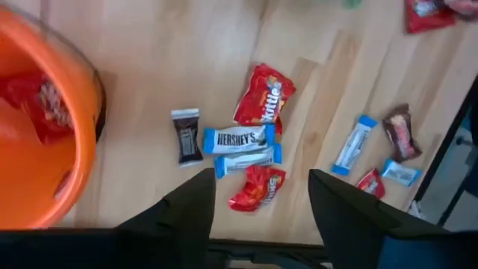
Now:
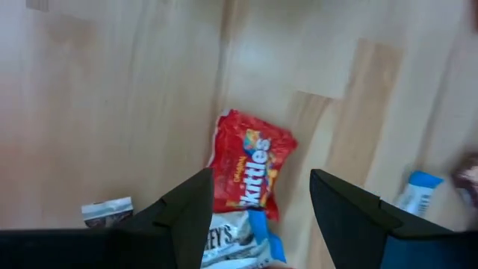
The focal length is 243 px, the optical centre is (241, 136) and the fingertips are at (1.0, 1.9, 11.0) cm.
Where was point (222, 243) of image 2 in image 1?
[249, 142]
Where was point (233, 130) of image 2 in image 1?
[262, 74]
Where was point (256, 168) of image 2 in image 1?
[272, 98]
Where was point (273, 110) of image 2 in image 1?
[284, 67]
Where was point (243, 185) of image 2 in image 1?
[264, 108]
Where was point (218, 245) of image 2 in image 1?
[246, 143]
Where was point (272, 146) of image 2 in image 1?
[282, 87]
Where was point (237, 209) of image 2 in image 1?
[257, 124]
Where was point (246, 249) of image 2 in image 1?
[260, 149]
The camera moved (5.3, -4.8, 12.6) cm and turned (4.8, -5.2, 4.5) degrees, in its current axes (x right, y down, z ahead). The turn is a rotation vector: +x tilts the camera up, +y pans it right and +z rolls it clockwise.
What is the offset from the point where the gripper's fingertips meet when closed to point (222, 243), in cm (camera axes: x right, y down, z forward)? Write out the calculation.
Same point in image 1: (249, 142)
Lens distortion: small
With the camera's turn undone = (249, 142) rotated by (-4.8, 5.2, -4.5) degrees = (273, 161)
Parallax in y = 161 - 243 = -82 px
Pixels from centre = 161 - 136 = 25 px
Depth = (focal length × move down - pixels from centre × move ahead) / parallax = (243 × (-4.8) - 25 × 12.6) / (-82) = (-1166.4 - 315) / (-82) = -1481.4 / (-82) = 18.1 cm
Right of the camera = (x - centre x) × depth / focal length = (222 - 241) × 18.1 / 243 = -1.4 cm
Down from the camera = (y - centre y) × depth / focal length = (243 - 136) × 18.1 / 243 = 8.0 cm
From the fingertips = (right, down, depth) - fingertips = (-1.4, 8.0, 18.1) - (1.0, 1.9, 11.0) = (-2.4, 6.1, 7.1) cm
Between the fingers? no
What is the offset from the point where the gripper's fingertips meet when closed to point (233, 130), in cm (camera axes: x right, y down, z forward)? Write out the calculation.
Same point in image 1: (262, 74)
Lens distortion: small
With the camera's turn undone = (262, 74) rotated by (-4.8, 5.2, -4.5) degrees = (280, 92)
Parallax in x = 280 - 233 = 47 px
Pixels from centre = 280 - 241 = 39 px
Depth = (focal length × move right - pixels from centre × move ahead) / parallax = (243 × 5.3 - 39 × 12.6) / 47 = (1287.9 - 491.4) / 47 = 796.5 / 47 = 16.9 cm
Right of the camera = (x - centre x) × depth / focal length = (233 - 241) × 16.9 / 243 = -0.6 cm
Down from the camera = (y - centre y) × depth / focal length = (130 - 136) × 16.9 / 243 = -0.4 cm
From the fingertips = (right, down, depth) - fingertips = (-0.6, -0.4, 16.9) - (1.0, 1.9, 11.0) = (-1.6, -2.3, 5.9) cm
Between the fingers? no
